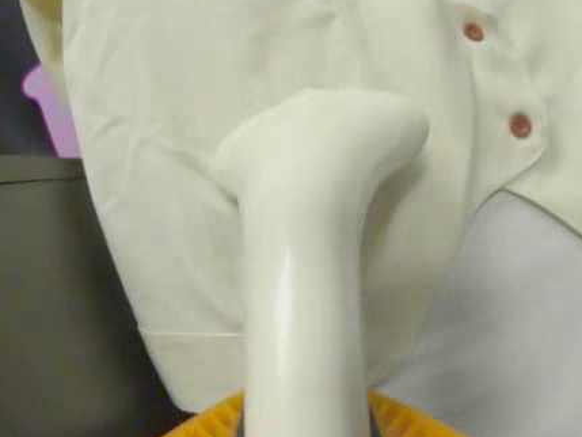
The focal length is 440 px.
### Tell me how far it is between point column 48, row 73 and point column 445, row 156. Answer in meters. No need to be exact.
0.28 m

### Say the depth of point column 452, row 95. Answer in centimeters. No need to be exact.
25 cm

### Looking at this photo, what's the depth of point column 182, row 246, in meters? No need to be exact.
0.24 m

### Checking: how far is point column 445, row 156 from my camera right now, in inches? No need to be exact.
10 in

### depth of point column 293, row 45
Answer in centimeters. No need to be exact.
25 cm

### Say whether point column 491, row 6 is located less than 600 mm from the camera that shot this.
yes

